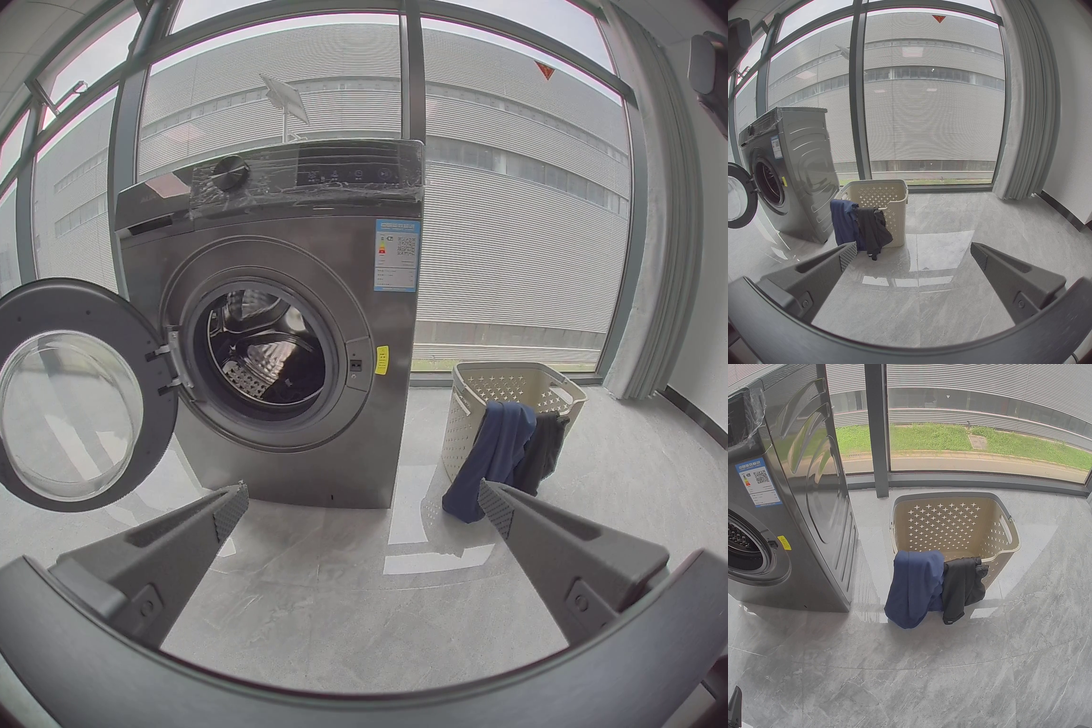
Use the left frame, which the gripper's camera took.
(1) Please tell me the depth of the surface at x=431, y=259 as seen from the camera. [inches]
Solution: 42.5 in
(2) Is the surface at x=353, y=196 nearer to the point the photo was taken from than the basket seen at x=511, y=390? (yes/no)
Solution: yes
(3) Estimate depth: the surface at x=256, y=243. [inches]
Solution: 13.6 in
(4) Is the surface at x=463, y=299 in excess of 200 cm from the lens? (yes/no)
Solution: no
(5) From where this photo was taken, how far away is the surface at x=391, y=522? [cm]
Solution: 60.7 cm
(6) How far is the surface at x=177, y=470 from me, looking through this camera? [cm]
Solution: 69.0 cm
